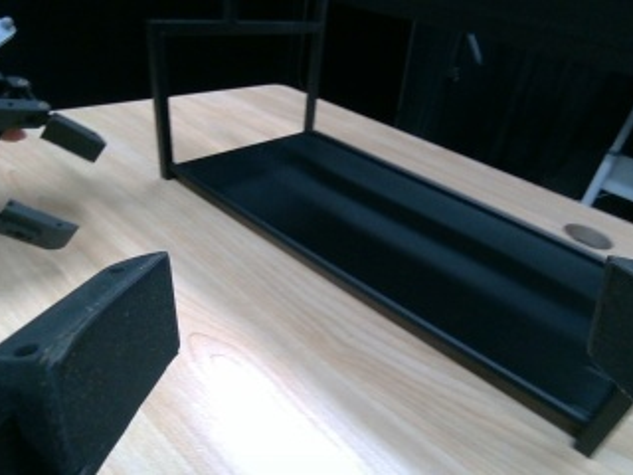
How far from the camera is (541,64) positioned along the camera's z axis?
77.44 inches

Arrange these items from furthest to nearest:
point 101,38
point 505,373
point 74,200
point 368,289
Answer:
1. point 101,38
2. point 74,200
3. point 368,289
4. point 505,373

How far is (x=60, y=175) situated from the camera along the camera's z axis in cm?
32.8

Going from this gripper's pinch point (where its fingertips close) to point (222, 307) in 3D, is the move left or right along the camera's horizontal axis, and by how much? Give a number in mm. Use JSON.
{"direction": "left", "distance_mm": 67}

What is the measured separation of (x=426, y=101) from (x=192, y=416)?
1.686 metres

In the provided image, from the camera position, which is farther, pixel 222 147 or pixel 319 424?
pixel 222 147

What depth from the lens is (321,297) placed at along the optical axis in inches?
10.09

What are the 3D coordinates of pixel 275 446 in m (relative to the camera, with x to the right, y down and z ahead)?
(-0.016, 0.085, 0.176)

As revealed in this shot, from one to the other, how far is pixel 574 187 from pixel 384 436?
215.4 centimetres

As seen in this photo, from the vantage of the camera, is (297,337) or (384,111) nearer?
(297,337)

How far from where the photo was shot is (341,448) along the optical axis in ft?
0.590

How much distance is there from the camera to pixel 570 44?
0.235 metres

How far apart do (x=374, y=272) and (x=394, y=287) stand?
0.017 metres

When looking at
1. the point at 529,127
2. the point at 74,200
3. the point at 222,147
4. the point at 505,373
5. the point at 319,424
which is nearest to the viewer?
the point at 319,424

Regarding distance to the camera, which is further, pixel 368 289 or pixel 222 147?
pixel 222 147

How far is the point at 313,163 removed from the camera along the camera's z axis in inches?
15.23

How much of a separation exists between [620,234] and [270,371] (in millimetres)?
360

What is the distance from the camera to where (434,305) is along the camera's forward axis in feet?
0.819

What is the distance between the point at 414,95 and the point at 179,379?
167.6 centimetres

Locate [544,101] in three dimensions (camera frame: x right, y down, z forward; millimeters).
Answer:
(1109, -658, 2011)

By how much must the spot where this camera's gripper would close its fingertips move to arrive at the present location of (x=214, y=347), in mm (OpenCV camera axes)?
(-66, 47, 103)

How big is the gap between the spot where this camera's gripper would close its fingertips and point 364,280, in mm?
152

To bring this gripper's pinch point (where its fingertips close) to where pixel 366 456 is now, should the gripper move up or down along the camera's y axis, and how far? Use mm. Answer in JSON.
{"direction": "down", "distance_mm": 85}

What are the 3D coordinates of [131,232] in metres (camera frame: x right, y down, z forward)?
(-0.117, -0.003, 0.281)

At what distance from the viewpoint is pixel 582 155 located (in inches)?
75.16

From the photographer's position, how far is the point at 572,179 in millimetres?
1956

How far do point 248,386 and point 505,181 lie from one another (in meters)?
0.362
